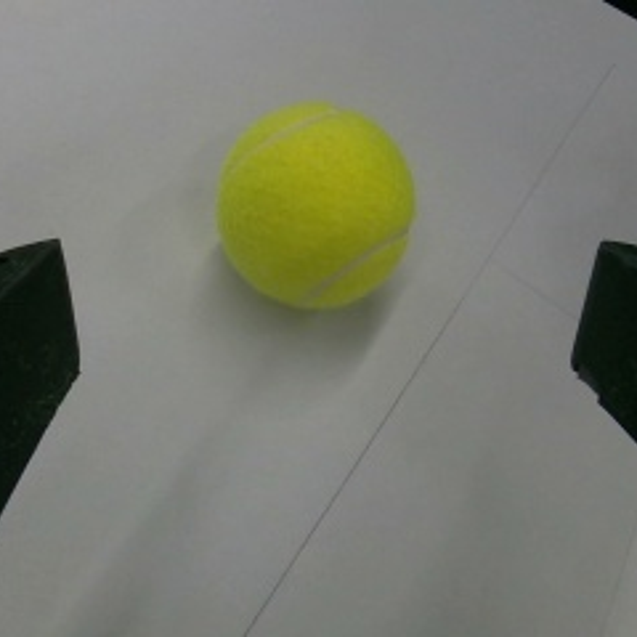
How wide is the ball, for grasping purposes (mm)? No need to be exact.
60
